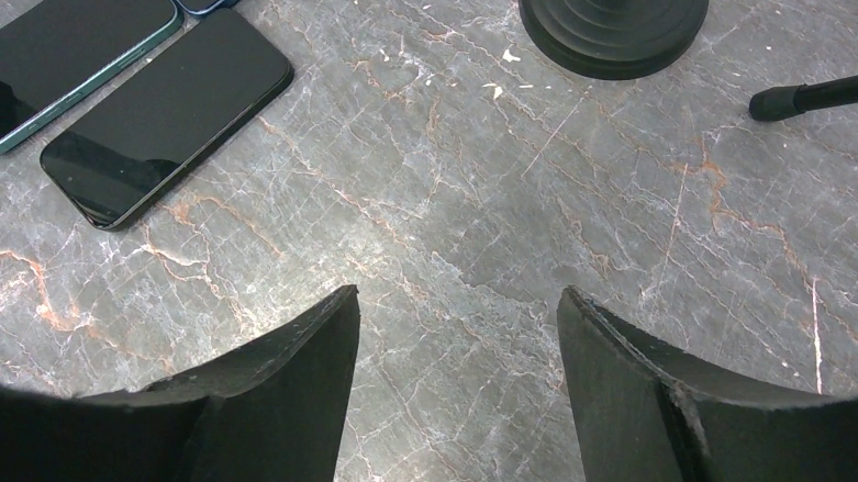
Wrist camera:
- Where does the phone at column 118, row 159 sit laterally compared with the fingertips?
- Should be 0.201 m left.
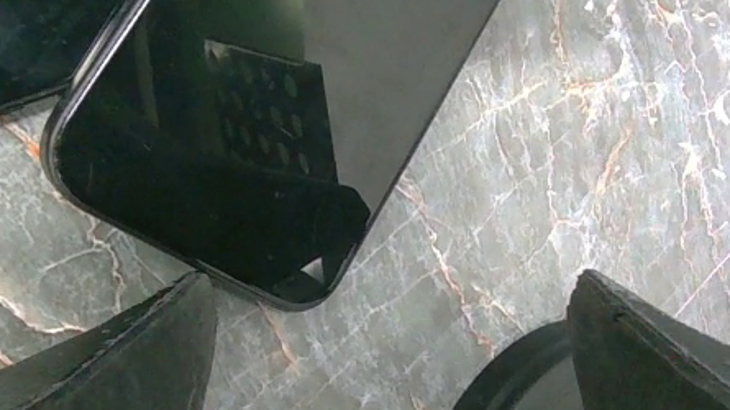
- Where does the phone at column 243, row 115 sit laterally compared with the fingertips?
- Should be 0.030 m left.
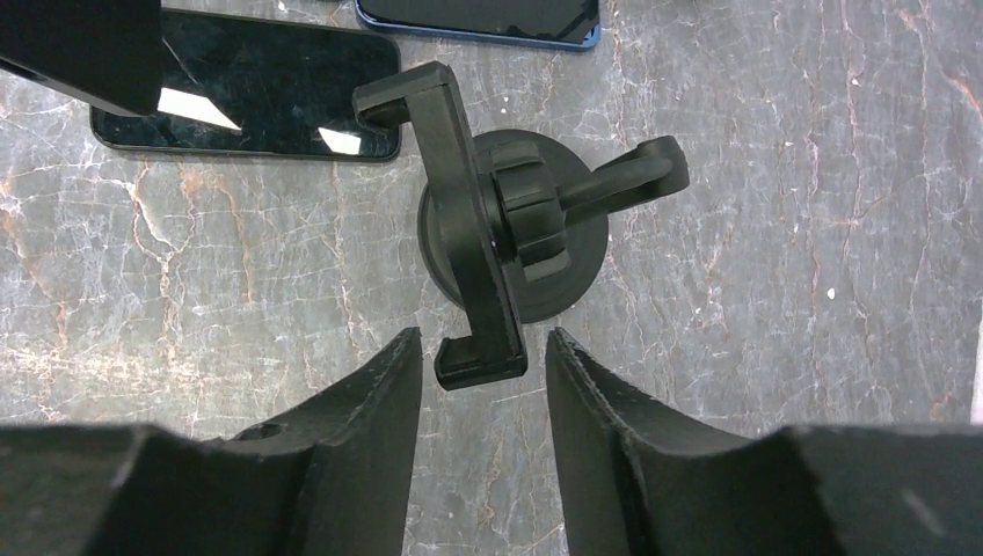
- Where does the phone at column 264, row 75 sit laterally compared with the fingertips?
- Should be 0.115 m left.
